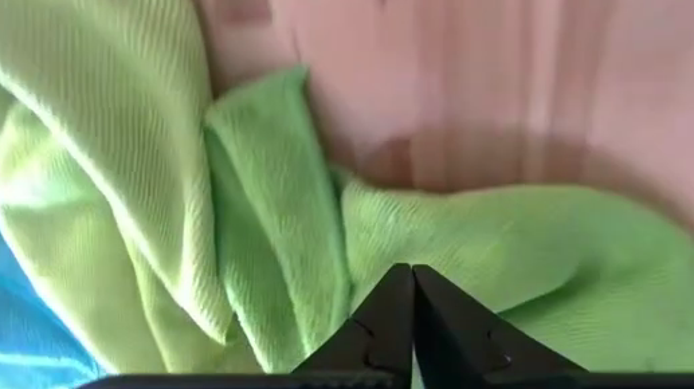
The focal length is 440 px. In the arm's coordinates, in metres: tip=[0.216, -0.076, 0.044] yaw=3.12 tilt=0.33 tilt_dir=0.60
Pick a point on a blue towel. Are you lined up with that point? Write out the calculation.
Blue towel: at (18, 360)
Spot straight below the gripper: (439, 215)
Error right in the image ≈ -0.237 m
Error up in the image ≈ -0.133 m
Image right, in the arm's axes = (cos(yaw), sin(yaw)) = (cos(3.12), sin(3.12)) = (-1.000, 0.022)
Image up, in the arm's axes = (-sin(yaw), cos(yaw)) = (-0.022, -1.000)
Move = error right * image right + error up * image up = -0.237 * (-1.000, 0.022) + (-0.133) * (-0.022, -1.000) = (0.240, 0.128) m
New position = tip + move = (0.216, -0.076) + (0.240, 0.128) = (0.456, 0.052) m
Distance to move = sqrt(0.240^2 + 0.128^2) = 0.272 m
Lined up (within 0.02 m)? 0.272 >= 0.02, so no
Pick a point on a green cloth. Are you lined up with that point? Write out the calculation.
Green cloth: at (203, 251)
Spot straight below the gripper: (439, 215)
Error right in the image ≈ -0.083 m
Error up in the image ≈ -0.021 m
Image right, in the arm's axes = (cos(yaw), sin(yaw)) = (cos(3.12), sin(3.12)) = (-1.000, 0.022)
Image up, in the arm's axes = (-sin(yaw), cos(yaw)) = (-0.022, -1.000)
Move = error right * image right + error up * image up = -0.083 * (-1.000, 0.022) + (-0.021) * (-0.022, -1.000) = (0.083, 0.019) m
New position = tip + move = (0.216, -0.076) + (0.083, 0.019) = (0.299, -0.057) m
Distance to move = sqrt(0.083^2 + 0.019^2) = 0.085 m
Lined up (within 0.02 m)? 0.085 >= 0.02, so no
